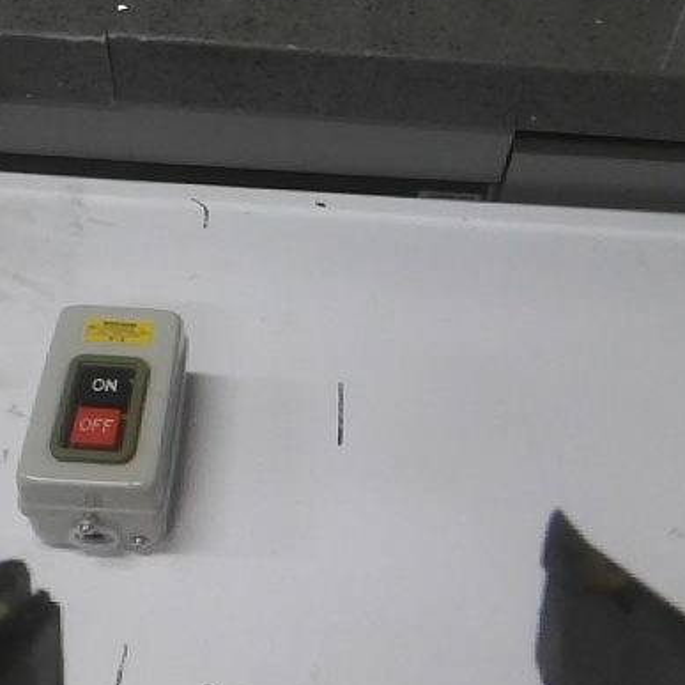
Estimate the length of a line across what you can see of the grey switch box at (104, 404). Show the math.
Real size ~ 10.6 cm
Endpoints: (89, 552), (114, 307)
Size in pixels = sqrt((114 - 89)**2 + (552 - 307)**2) = 246 px
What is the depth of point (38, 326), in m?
0.448
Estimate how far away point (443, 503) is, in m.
0.390
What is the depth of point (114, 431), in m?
0.343
